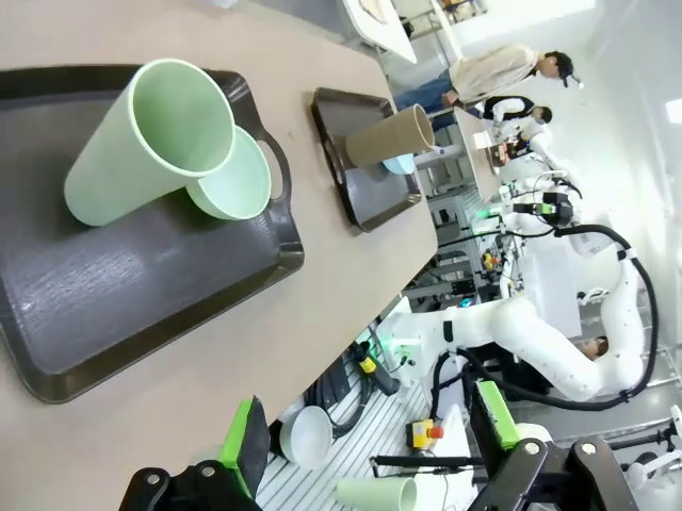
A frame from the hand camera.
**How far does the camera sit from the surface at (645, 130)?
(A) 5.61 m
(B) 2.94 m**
B

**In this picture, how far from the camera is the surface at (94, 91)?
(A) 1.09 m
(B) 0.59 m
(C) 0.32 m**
C

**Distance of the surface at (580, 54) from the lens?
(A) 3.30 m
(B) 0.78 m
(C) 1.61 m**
A

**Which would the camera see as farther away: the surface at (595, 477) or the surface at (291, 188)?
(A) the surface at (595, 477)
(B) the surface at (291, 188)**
B

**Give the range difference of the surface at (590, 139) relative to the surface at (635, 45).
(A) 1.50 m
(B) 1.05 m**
B

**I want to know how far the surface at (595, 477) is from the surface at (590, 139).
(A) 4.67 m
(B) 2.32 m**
A

